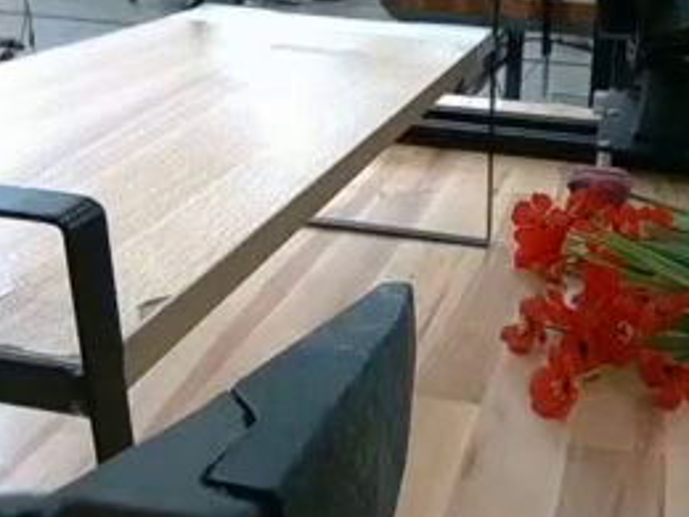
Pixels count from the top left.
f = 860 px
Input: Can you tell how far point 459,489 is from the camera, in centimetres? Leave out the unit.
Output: 35.7
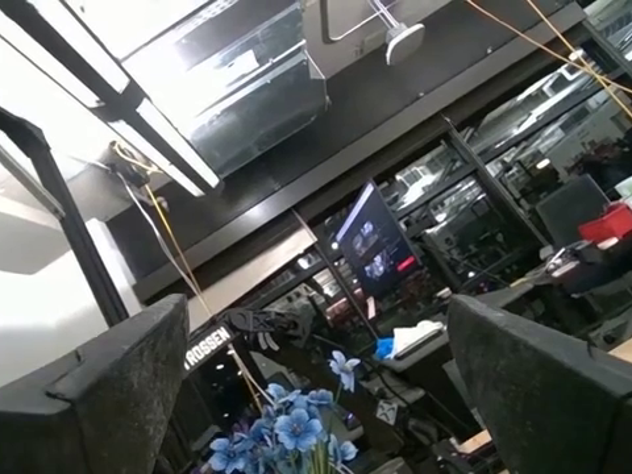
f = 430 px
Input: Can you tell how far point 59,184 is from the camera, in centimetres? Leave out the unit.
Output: 89.1
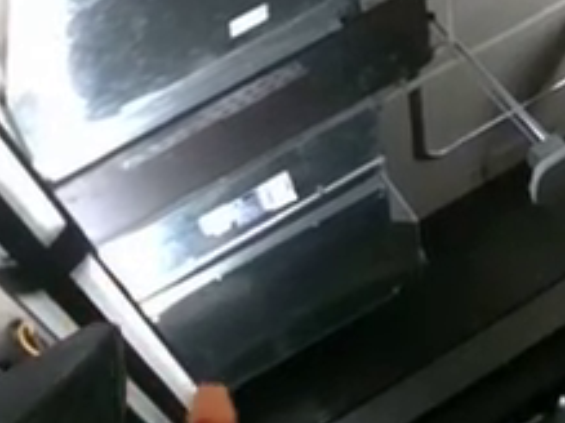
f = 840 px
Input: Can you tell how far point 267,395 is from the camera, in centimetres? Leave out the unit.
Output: 376.8
